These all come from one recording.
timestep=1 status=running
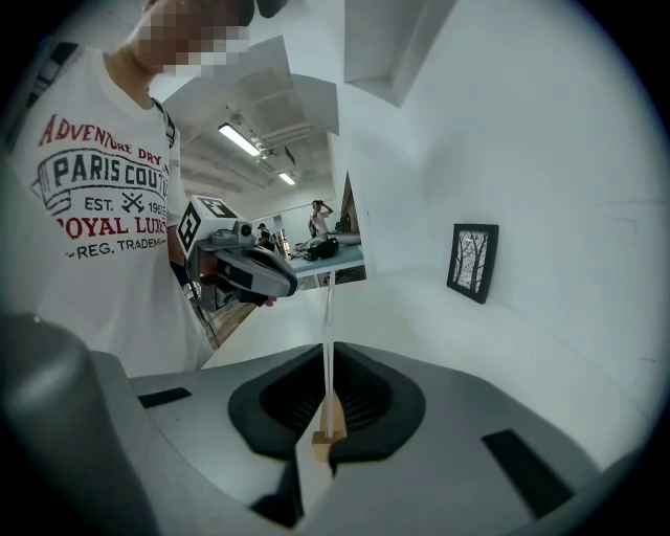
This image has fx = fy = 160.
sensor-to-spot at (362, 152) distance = 43.6 cm
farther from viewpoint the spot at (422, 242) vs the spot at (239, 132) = the spot at (239, 132)
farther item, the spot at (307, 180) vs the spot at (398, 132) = the spot at (307, 180)
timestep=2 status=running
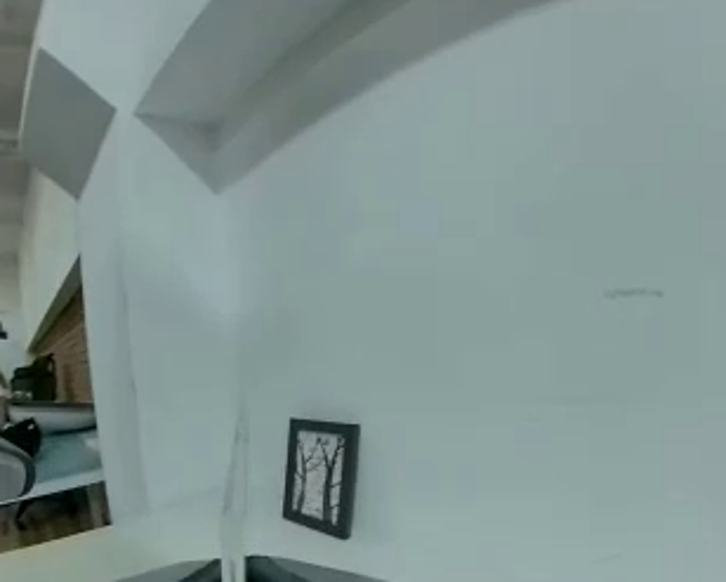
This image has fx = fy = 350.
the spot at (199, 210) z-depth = 62.0 cm
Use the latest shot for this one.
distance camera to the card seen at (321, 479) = 43.4 cm
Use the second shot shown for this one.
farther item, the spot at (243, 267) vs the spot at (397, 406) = the spot at (243, 267)
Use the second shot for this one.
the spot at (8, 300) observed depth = 329.1 cm
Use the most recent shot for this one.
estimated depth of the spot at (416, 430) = 39.5 cm
